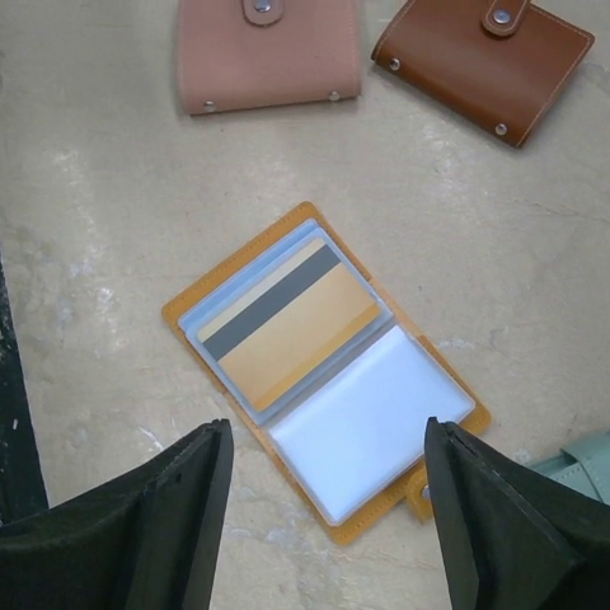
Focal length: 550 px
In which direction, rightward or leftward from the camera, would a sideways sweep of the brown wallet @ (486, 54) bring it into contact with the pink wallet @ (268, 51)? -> leftward
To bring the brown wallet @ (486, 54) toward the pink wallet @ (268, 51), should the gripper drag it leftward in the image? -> yes
